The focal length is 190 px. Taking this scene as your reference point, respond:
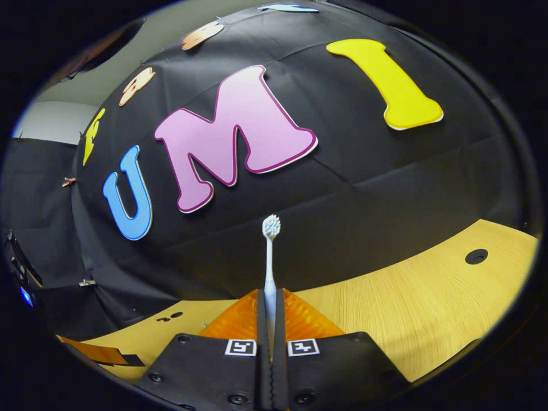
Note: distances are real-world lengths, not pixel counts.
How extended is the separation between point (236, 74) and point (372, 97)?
300mm

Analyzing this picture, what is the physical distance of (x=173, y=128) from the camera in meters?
0.375

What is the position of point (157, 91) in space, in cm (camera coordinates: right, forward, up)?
(-34.0, 35.8, 39.0)

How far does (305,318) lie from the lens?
0.284 ft

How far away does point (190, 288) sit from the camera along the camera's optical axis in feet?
1.720

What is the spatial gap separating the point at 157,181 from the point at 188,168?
123mm

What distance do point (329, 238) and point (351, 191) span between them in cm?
11.7

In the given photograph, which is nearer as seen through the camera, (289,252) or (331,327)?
(331,327)

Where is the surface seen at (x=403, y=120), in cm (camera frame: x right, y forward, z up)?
(25.7, 25.6, 19.3)

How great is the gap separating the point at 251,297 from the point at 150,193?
0.481 metres

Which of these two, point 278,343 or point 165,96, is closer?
point 278,343

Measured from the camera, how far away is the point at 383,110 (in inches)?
10.49

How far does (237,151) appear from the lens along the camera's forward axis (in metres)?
0.355

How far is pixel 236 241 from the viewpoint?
41.2 cm

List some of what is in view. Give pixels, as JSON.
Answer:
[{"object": "upright toothbrush", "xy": [269, 257]}]

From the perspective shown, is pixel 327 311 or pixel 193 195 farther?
pixel 193 195

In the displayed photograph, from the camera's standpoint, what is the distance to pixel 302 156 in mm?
328

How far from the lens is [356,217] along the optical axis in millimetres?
334
